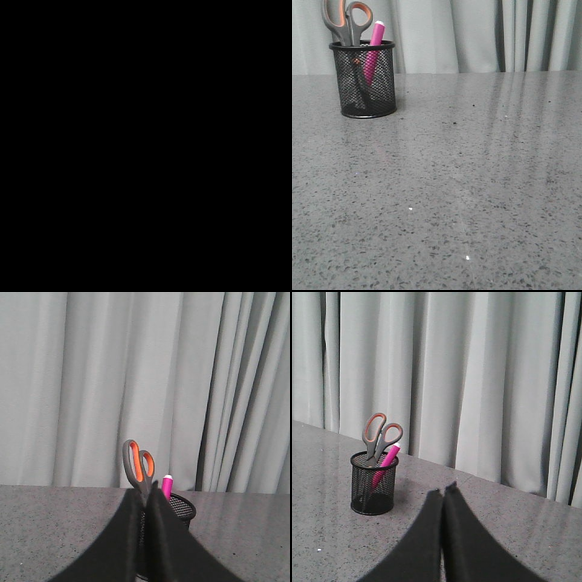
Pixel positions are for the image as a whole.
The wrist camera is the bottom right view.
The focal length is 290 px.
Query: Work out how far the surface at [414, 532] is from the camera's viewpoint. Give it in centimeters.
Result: 8.2 centimeters
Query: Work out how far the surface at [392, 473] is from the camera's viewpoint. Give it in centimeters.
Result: 55.8 centimeters
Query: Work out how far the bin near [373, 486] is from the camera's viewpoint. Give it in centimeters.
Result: 54.2 centimeters
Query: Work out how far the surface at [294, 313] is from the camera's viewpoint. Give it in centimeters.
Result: 99.1 centimeters
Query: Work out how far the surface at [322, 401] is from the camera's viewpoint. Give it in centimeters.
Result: 101.4 centimeters
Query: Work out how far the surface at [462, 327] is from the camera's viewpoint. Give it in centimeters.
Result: 75.2 centimeters
